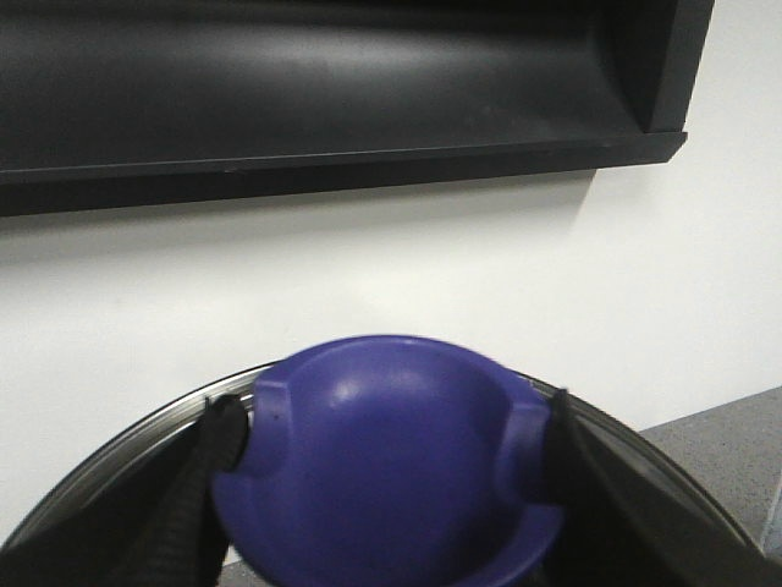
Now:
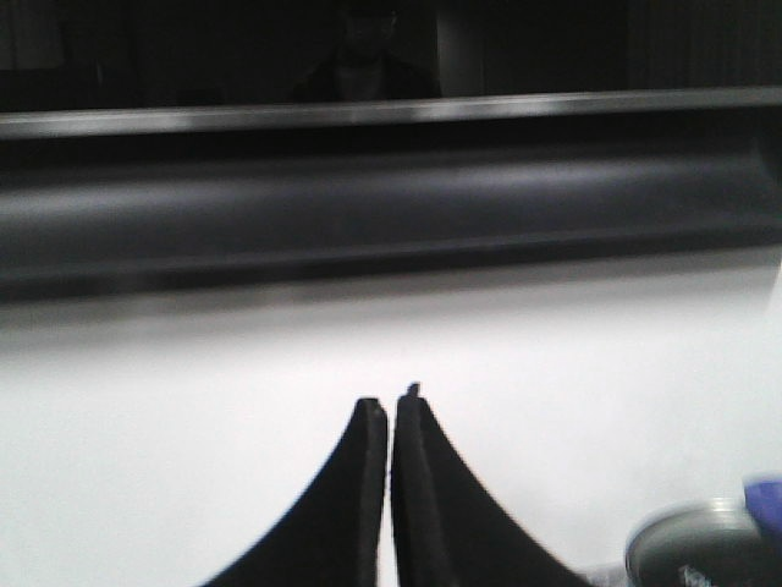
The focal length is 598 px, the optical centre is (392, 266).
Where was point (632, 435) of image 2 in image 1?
hidden
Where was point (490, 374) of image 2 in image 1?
[249, 319]
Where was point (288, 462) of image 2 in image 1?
out of view
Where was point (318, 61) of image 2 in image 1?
out of view
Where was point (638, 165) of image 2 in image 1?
[452, 47]
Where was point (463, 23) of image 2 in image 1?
out of view
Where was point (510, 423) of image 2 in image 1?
hidden
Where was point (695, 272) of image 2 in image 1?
[504, 185]
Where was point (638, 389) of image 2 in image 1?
[429, 321]
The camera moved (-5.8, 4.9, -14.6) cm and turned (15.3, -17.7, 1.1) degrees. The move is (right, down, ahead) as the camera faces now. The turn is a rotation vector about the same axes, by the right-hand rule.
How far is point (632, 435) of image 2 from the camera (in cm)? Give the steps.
In image 1: hidden, so can't triangulate
Depth by eye: about 56.9 cm
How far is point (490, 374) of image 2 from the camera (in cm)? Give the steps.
In image 1: (249, 319)
Lens distortion: small
Without the rotation = (249, 319) rotated by (-15.3, 17.7, -1.1) degrees = (437, 487)
Parallax in y = 487 - 374 = 113 px
Pixels from centre = 487 - 266 = 221 px
Depth = (focal length * move down - pixels from centre * move ahead) / parallax = (598 * 4.9 - 221 * (-14.6)) / 113 = (2930.2 - (-3226.6)) / 113 = 6156.8 / 113 = 54.5 cm
